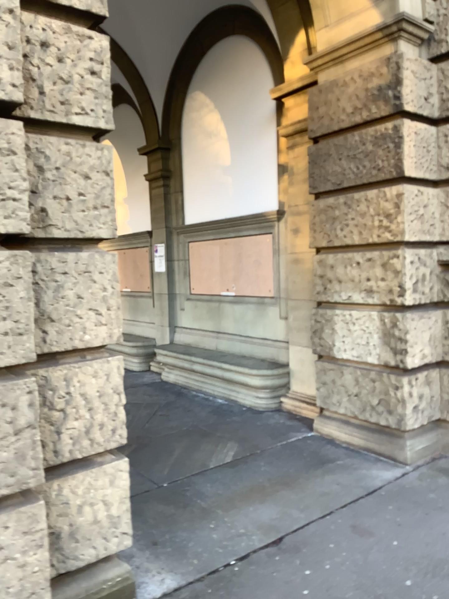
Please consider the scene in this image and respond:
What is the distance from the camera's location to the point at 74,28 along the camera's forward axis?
2.20m

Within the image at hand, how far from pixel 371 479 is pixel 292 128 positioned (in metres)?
3.23

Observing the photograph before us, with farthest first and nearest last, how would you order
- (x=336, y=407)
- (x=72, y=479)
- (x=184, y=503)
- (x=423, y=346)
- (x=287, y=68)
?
(x=287, y=68) > (x=336, y=407) > (x=423, y=346) > (x=184, y=503) > (x=72, y=479)

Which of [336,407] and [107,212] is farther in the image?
[336,407]

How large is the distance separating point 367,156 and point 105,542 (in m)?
3.43

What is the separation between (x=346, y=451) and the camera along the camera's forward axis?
4277 millimetres

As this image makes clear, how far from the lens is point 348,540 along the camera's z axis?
2.92 metres

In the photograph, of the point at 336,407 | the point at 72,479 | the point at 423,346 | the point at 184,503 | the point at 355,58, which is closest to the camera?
the point at 72,479

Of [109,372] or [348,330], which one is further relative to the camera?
[348,330]

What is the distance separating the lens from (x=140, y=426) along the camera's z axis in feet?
15.8

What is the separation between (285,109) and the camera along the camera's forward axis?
4.84m

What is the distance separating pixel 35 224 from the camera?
209 cm

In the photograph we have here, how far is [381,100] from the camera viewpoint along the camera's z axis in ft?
13.0

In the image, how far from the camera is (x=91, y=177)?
226cm

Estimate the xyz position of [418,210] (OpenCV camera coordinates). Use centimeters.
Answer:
(154, -65, 387)

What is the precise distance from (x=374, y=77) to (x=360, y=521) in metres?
3.36

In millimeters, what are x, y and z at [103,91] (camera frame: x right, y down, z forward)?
(-564, -942, 2283)

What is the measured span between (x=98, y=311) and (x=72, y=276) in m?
0.20

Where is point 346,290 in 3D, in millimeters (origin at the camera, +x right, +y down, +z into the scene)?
(1095, -25, 4363)

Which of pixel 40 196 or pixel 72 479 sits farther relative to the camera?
pixel 72 479

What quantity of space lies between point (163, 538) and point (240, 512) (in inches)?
22.2

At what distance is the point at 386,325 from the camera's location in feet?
13.3

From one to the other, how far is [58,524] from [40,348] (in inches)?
32.2
